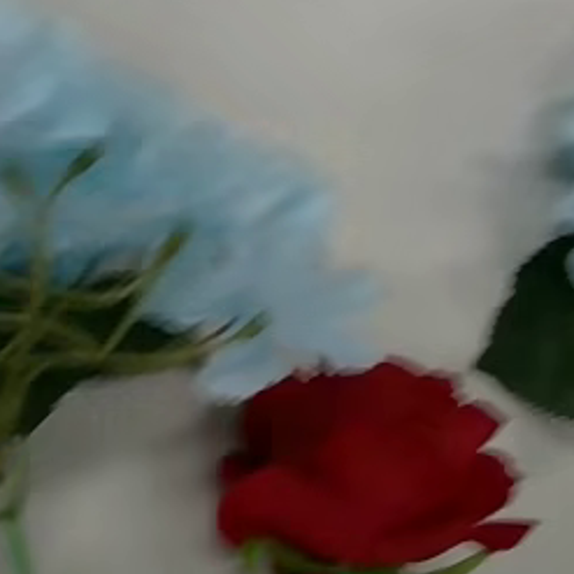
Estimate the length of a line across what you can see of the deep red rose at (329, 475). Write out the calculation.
Real span ≈ 7.9 cm
Edge pixels: (223, 493), (484, 449)
Span in pixels = √((484 - 223)² + (493 - 449)²) = 265 px
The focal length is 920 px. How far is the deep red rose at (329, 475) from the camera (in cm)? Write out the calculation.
Depth = focal length · real span / span in pixels = 920 · 7.9 / 265 = 27.4 cm
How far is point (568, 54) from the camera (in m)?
0.38
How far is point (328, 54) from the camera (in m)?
0.33
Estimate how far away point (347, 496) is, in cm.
25.8
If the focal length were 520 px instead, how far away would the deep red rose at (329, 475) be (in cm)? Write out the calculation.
Depth = focal length · real span / span in pixels = 520 · 7.9 / 265 = 15.5 cm
